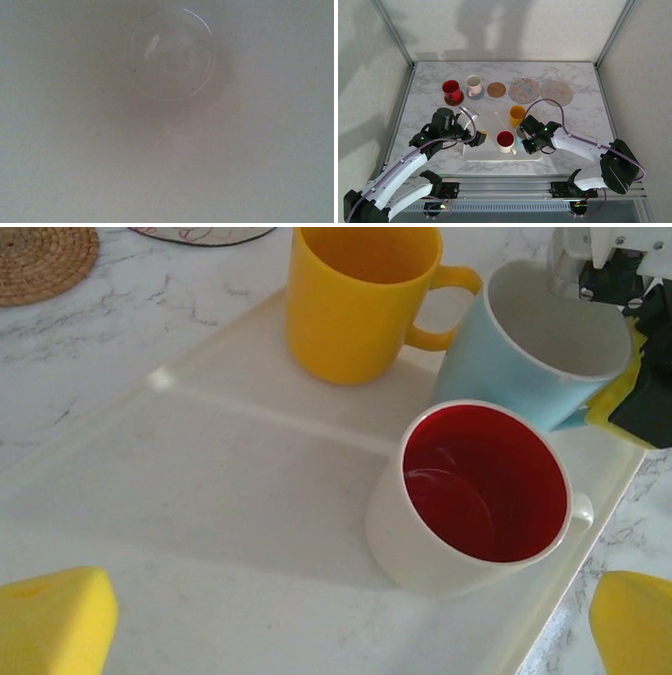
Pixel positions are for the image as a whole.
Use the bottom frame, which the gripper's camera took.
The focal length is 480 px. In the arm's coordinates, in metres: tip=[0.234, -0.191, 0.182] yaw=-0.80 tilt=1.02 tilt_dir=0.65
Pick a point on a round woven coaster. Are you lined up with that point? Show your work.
Round woven coaster: pixel (23, 248)
Where the gripper would land if lowered vertically: (292, 657)
Error right in the image ≈ -0.204 m
Error up in the image ≈ 0.254 m
Image right, in the arm's axes = (cos(yaw), sin(yaw)) = (cos(-0.80), sin(-0.80)) = (0.697, -0.717)
Image up, in the arm's axes = (-sin(yaw), cos(yaw)) = (0.717, 0.697)
Move = error right × image right + error up × image up = -0.204 × (0.697, -0.717) + 0.254 × (0.717, 0.697) = (0.040, 0.323) m
Goal = tip + move = (0.234, -0.191) + (0.040, 0.323) = (0.274, 0.132) m
Distance to move = √(0.040² + 0.323²) = 0.325 m
Lined up (within 0.02 m)? 0.325 ≥ 0.02, so no
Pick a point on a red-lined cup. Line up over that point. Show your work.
Red-lined cup: pixel (446, 552)
Where the gripper would land if lowered vertically: (292, 657)
Error right in the image ≈ 0.056 m
Error up in the image ≈ 0.036 m
Image right, in the arm's axes = (cos(yaw), sin(yaw)) = (cos(-0.80), sin(-0.80)) = (0.697, -0.717)
Image up, in the arm's axes = (-sin(yaw), cos(yaw)) = (0.717, 0.697)
Move = error right × image right + error up × image up = 0.056 × (0.697, -0.717) + 0.036 × (0.717, 0.697) = (0.065, -0.015) m
Goal = tip + move = (0.234, -0.191) + (0.065, -0.015) = (0.299, -0.206) m
Distance to move = √(0.065² + (-0.015)²) = 0.067 m
Lined up before the move (within 0.02 m)? 0.067 ≥ 0.02, so no
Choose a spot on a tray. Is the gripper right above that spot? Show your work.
Tray: pixel (206, 510)
Where the gripper would land if lowered vertically: (292, 657)
Error right in the image ≈ -0.054 m
Error up in the image ≈ 0.075 m
Image right, in the arm's axes = (cos(yaw), sin(yaw)) = (cos(-0.80), sin(-0.80)) = (0.697, -0.717)
Image up, in the arm's axes = (-sin(yaw), cos(yaw)) = (0.717, 0.697)
Move = error right × image right + error up × image up = -0.054 × (0.697, -0.717) + 0.075 × (0.717, 0.697) = (0.016, 0.091) m
Goal = tip + move = (0.234, -0.191) + (0.016, 0.091) = (0.250, -0.100) m
Distance to move = √(0.016² + 0.091²) = 0.092 m
Lined up (within 0.02 m)? 0.092 ≥ 0.02, so no
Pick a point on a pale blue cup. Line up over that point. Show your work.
Pale blue cup: pixel (531, 358)
Where the gripper would land if lowered vertically: (292, 657)
Error right in the image ≈ 0.094 m
Error up in the image ≈ 0.122 m
Image right, in the arm's axes = (cos(yaw), sin(yaw)) = (cos(-0.80), sin(-0.80)) = (0.697, -0.717)
Image up, in the arm's axes = (-sin(yaw), cos(yaw)) = (0.717, 0.697)
Move = error right × image right + error up × image up = 0.094 × (0.697, -0.717) + 0.122 × (0.717, 0.697) = (0.153, 0.018) m
Goal = tip + move = (0.234, -0.191) + (0.153, 0.018) = (0.387, -0.173) m
Distance to move = √(0.153² + 0.018²) = 0.154 m
Lined up before the move (within 0.02 m)? 0.154 ≥ 0.02, so no
